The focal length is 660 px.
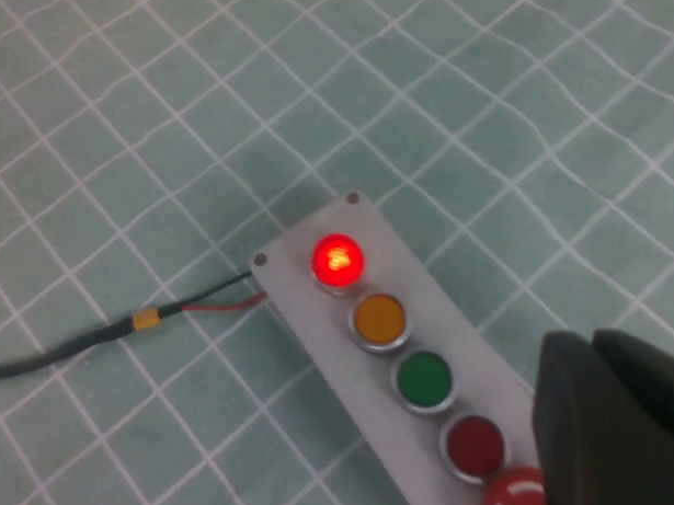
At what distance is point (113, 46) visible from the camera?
496 millimetres

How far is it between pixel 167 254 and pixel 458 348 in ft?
0.67

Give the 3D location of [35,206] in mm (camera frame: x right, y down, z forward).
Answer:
(-202, -31, 446)

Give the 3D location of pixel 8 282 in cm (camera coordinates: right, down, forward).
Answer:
(-21.0, 1.9, 42.5)

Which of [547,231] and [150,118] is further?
[150,118]

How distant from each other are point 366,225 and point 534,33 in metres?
0.22

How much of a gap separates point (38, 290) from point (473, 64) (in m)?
0.32

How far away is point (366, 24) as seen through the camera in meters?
0.48

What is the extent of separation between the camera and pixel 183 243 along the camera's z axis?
425mm

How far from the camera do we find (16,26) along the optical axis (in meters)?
0.51

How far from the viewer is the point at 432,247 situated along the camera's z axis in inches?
16.02

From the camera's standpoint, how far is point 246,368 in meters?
0.39

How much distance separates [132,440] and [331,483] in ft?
0.38

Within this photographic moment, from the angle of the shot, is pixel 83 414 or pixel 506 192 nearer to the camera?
pixel 83 414

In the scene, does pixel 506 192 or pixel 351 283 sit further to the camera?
pixel 506 192

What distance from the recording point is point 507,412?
0.29m

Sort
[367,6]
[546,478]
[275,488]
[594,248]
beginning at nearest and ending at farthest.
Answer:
[546,478], [275,488], [594,248], [367,6]

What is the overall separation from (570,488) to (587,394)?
2.0 centimetres

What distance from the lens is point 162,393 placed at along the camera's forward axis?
38.8 cm

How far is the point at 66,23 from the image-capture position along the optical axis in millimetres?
509

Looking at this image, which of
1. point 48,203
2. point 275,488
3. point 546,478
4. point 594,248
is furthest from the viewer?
point 48,203

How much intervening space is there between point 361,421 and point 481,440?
5.6 cm

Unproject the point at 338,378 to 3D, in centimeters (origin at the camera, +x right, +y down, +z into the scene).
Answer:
(0.1, 6.0, 31.6)
